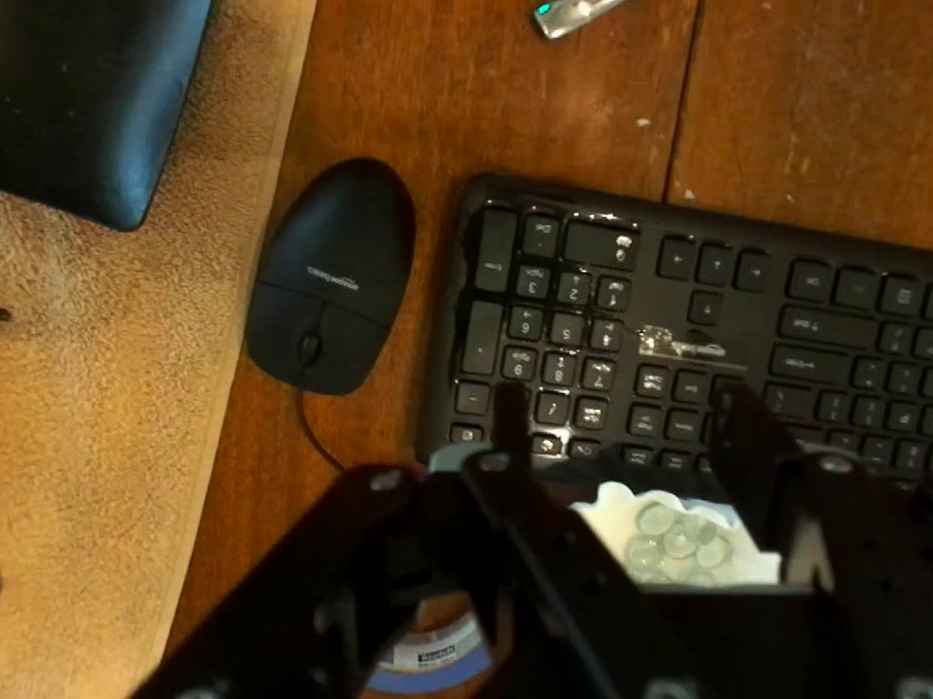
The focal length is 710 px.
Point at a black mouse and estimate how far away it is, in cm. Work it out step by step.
Position in the image: (339, 250)
Endpoints: (291, 383), (376, 160)
Apparent size = sqrt((376 - 291)**2 + (383 - 160)**2) = 239 px
Real size ~ 10.5 cm
Distance from the camera = focal length * real size / apparent size = 710 * 10.5 / 239 = 31.2 cm
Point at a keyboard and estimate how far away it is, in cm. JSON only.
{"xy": [917, 352], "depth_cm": 34.8}
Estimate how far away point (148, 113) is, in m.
0.280
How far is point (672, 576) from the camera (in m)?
0.380
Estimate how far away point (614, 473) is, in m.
0.342
